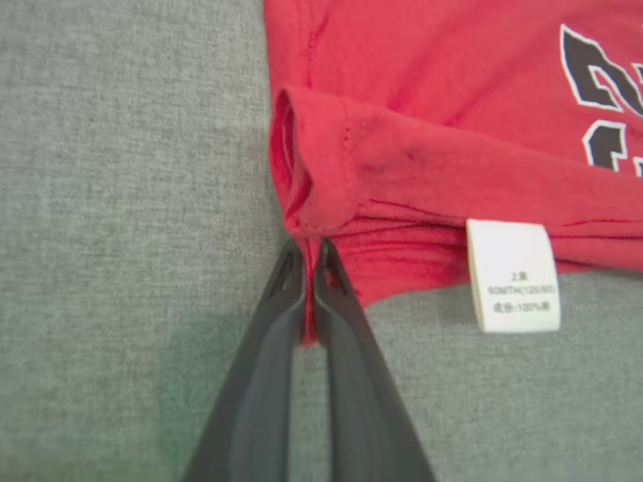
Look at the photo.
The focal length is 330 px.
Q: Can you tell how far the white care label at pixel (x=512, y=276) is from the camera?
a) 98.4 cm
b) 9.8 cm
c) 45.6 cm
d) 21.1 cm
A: b)
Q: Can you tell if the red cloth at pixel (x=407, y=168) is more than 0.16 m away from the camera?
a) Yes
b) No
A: b)
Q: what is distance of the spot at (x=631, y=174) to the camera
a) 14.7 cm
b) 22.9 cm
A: a)
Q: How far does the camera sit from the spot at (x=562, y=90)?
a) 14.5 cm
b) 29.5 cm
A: a)
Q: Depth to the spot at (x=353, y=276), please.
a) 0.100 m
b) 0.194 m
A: a)
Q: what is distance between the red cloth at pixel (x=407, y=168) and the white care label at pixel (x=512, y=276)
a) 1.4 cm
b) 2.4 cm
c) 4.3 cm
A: c)
